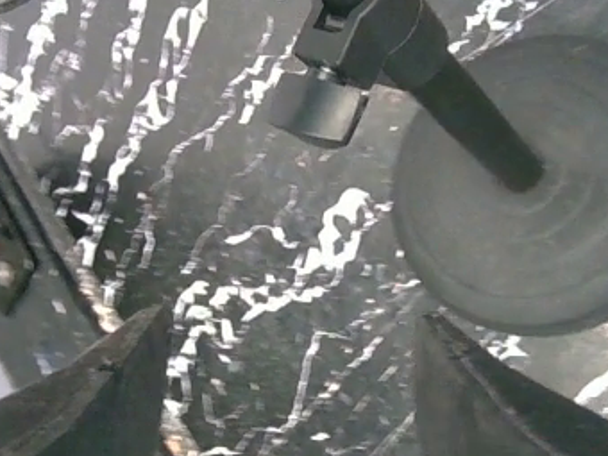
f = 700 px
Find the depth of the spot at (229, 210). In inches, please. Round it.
16 inches
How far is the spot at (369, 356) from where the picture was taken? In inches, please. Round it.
14 inches
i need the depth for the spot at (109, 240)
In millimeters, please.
480 millimeters
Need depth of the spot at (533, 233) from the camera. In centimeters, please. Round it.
26 centimeters
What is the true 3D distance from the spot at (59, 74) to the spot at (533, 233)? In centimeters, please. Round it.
38 centimeters
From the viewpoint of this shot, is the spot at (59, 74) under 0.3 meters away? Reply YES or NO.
NO
